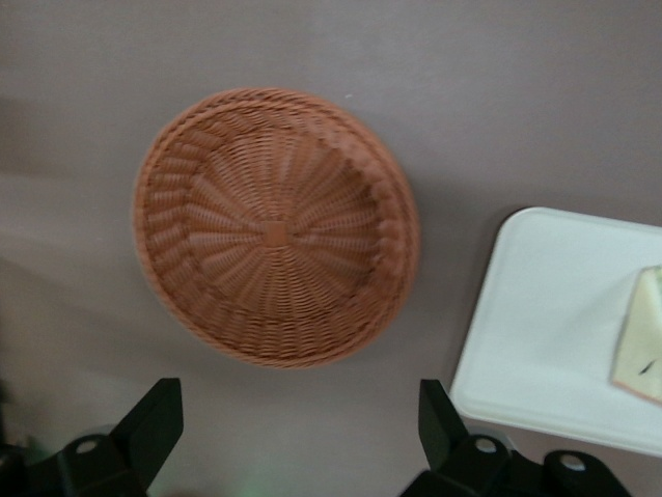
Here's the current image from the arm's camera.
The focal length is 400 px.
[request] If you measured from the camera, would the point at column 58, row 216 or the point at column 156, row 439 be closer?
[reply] Comparing the point at column 58, row 216 and the point at column 156, row 439, the smaller distance from the camera belongs to the point at column 156, row 439.
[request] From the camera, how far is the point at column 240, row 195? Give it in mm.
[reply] The range from the camera to the point at column 240, row 195 is 436 millimetres.
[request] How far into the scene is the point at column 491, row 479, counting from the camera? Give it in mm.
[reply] Judging by eye, the point at column 491, row 479 is 89 millimetres from the camera.
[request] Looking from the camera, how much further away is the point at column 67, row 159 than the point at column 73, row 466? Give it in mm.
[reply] In this image, the point at column 67, row 159 is behind the point at column 73, row 466 by roughly 369 millimetres.
